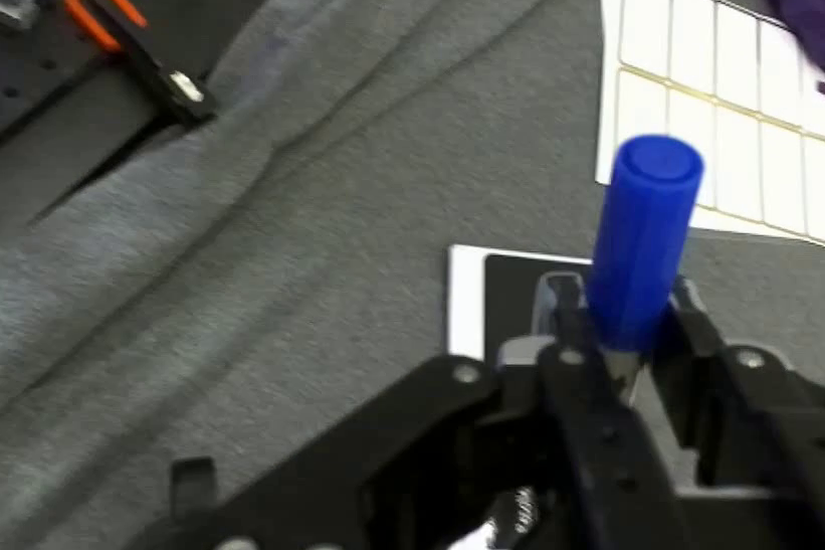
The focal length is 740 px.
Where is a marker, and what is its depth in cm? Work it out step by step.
Position in the image: (646, 235)
Edge pixels: (598, 232), (682, 254)
Size in the image = √((682 - 598)² + (254 - 232)²) = 87 px
Actual size ≈ 1.7 cm
Depth = focal length · actual size / size in the image = 740 · 1.7 / 87 = 14.5 cm
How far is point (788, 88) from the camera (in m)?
0.681
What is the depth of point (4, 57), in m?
0.401
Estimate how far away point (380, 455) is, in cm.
9.9
